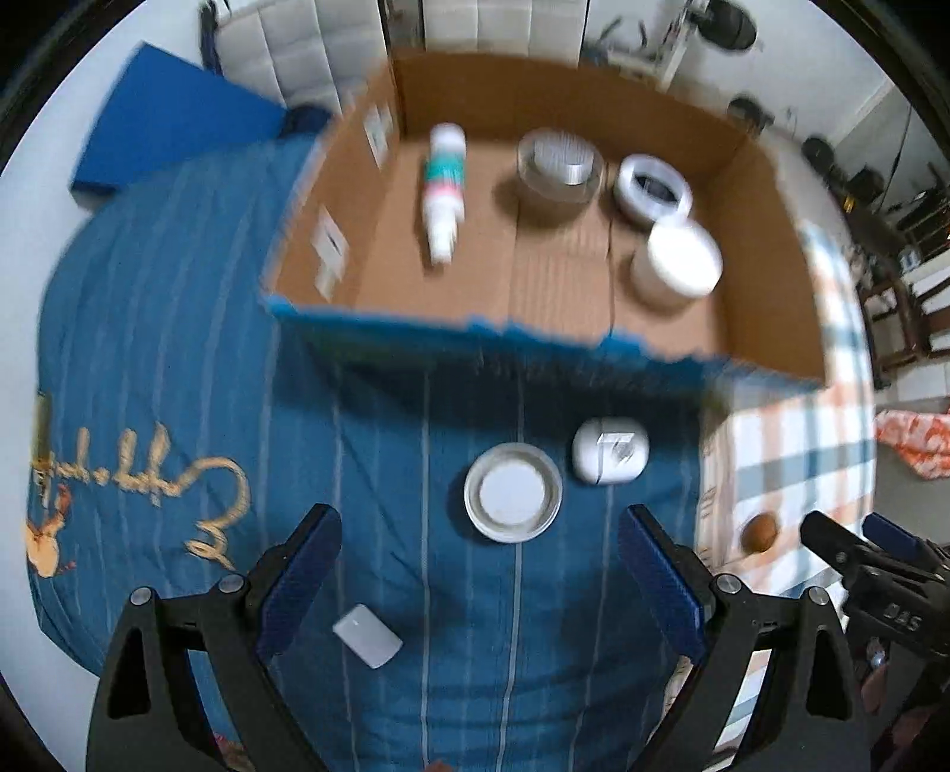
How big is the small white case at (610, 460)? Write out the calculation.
True size ≈ 4.8 cm
Opposite edges: (610, 417), (610, 484)
Size in the image = 484 - 417 = 67 px
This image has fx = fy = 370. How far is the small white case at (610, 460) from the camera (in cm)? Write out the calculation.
Distance from the camera = focal length · true size / size in the image = 370 · 4.8 / 67 = 26.5 cm
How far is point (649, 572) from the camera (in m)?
0.083
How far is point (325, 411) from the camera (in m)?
0.258
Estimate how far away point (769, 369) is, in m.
0.214
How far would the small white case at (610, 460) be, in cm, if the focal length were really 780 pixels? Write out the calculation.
Distance from the camera = focal length · true size / size in the image = 780 · 4.8 / 67 = 55.9 cm
